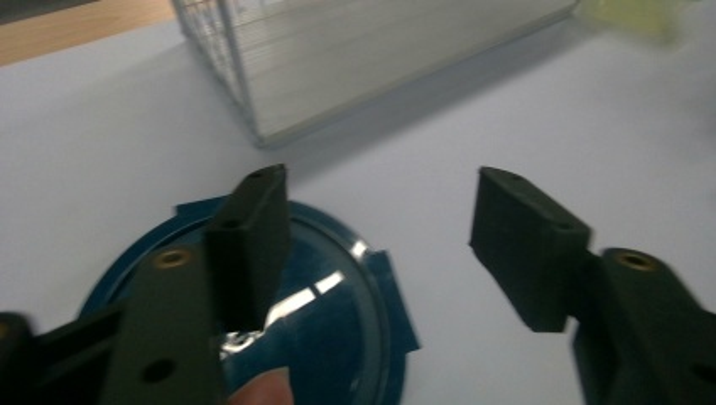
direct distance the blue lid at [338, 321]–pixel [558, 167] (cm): 22.3
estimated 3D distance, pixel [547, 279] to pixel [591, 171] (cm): 27.9
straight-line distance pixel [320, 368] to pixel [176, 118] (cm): 22.5
